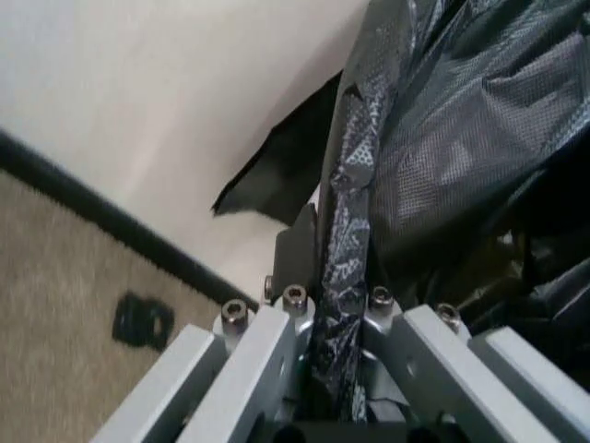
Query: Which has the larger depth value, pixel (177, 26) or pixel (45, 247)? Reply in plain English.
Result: Pixel (45, 247) is farther.
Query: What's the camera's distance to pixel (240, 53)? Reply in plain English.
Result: Its depth is about 31 cm.
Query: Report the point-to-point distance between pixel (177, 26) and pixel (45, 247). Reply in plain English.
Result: 29 cm
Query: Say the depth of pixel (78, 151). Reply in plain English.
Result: About 37 cm.
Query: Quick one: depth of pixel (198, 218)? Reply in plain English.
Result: Pixel (198, 218) sits about 45 cm away.
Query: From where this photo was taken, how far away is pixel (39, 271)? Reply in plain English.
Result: Around 38 cm.
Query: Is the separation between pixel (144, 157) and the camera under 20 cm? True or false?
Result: false
